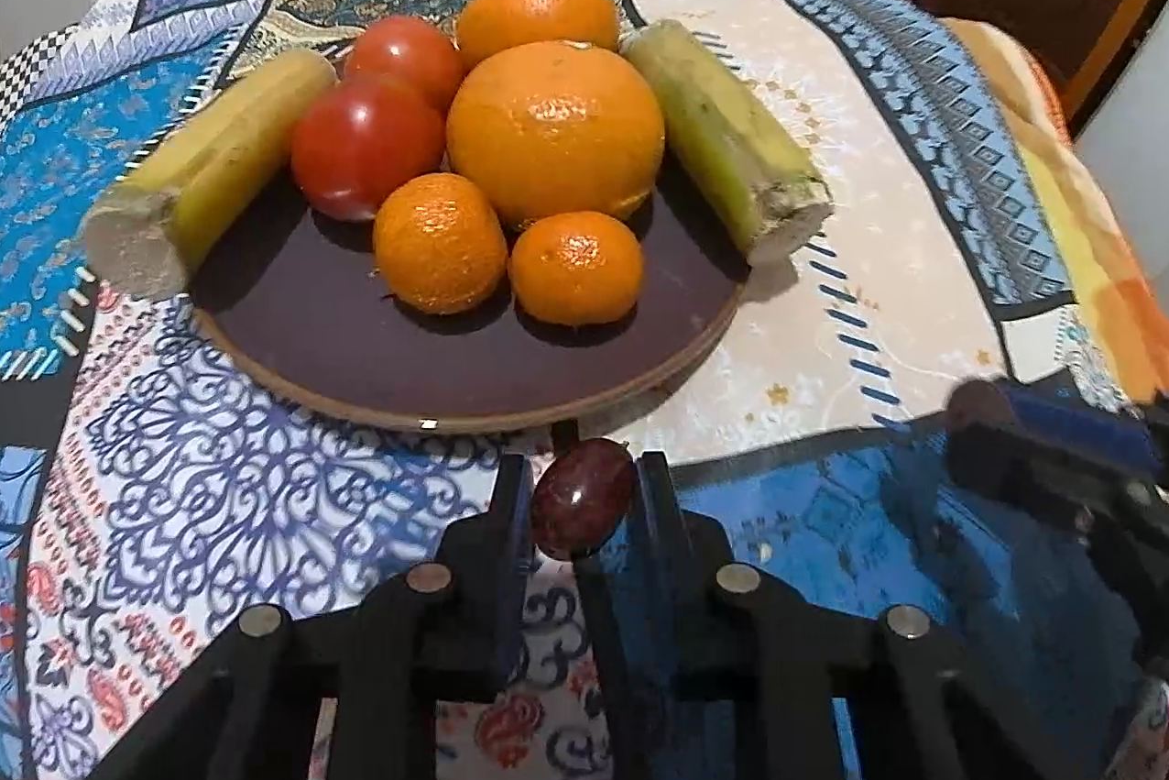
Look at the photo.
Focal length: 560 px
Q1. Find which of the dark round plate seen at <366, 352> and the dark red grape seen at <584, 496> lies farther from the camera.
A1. the dark round plate

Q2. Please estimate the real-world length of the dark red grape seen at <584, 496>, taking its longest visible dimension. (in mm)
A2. Somewhere around 30 mm.

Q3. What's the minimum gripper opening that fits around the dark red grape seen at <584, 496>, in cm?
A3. Looks like 2.0 cm.

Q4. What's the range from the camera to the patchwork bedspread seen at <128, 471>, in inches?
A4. It's roughly 4.6 in from the lens.

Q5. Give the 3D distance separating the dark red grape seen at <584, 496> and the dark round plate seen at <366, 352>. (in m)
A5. They're about 0.070 m apart.

